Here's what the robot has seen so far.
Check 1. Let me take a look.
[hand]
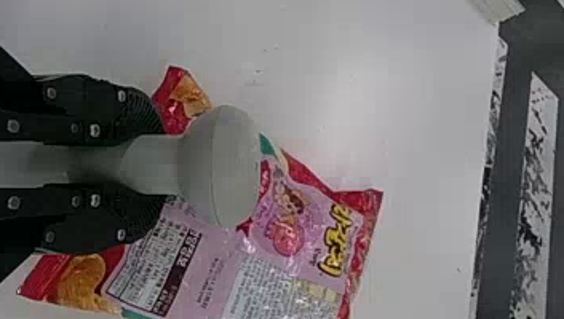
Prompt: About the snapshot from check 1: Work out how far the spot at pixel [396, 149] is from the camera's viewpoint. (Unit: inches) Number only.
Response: 17

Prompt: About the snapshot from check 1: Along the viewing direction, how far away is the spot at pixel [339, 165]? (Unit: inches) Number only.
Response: 15

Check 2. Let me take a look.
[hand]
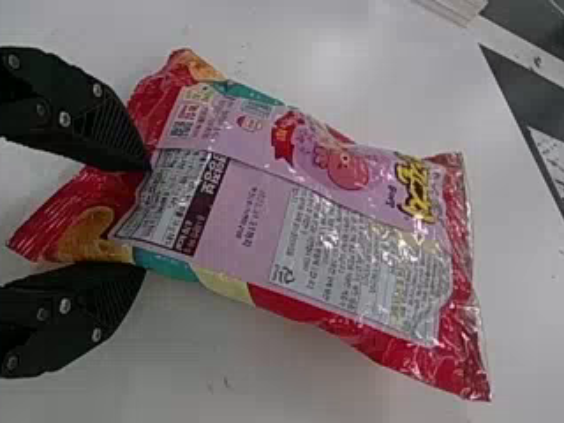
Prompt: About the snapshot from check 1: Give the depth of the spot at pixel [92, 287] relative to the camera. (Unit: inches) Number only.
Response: 8

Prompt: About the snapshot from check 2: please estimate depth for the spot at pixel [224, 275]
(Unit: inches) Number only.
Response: 7

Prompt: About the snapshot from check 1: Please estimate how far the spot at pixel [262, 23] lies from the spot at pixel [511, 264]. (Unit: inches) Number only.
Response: 88

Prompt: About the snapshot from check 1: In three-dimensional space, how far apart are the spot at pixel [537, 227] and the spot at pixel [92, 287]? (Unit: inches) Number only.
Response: 104

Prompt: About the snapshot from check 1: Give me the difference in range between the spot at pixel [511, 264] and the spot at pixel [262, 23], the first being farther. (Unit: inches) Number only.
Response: 65

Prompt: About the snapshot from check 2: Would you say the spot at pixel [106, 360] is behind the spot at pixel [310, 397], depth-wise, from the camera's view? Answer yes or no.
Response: no

